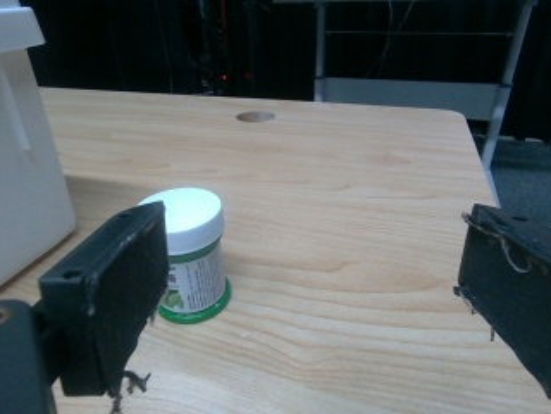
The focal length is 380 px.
Question: point x=117, y=338 vs point x=541, y=144, which is further away
Answer: point x=541, y=144

Question: point x=446, y=31 vs point x=369, y=388, which is further away
Answer: point x=446, y=31

Question: point x=243, y=330 vs point x=123, y=149, which is further away
Answer: point x=123, y=149

Question: Please report the distance between the lens and point x=195, y=256. A rough figure will do.
Answer: 165mm

Question: How far is point x=446, y=31 away from point x=195, y=256? A rough figure will do.
Answer: 1847mm

